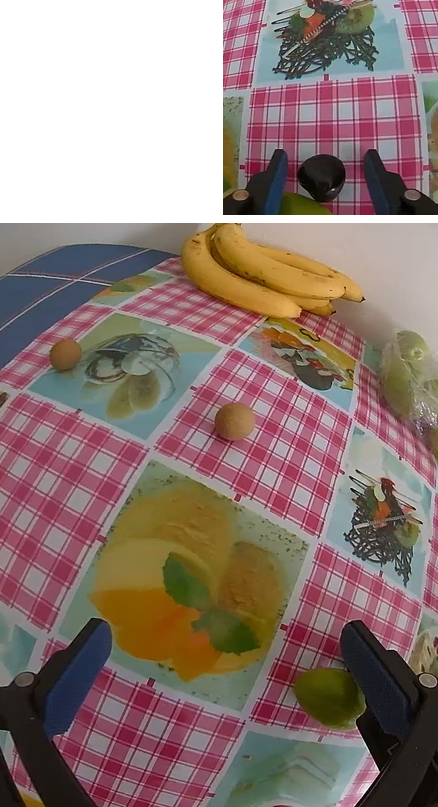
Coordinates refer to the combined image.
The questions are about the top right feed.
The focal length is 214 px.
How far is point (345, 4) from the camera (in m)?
0.168
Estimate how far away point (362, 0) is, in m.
0.165
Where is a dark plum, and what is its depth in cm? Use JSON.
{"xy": [322, 177], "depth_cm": 11.1}
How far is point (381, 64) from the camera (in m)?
0.144
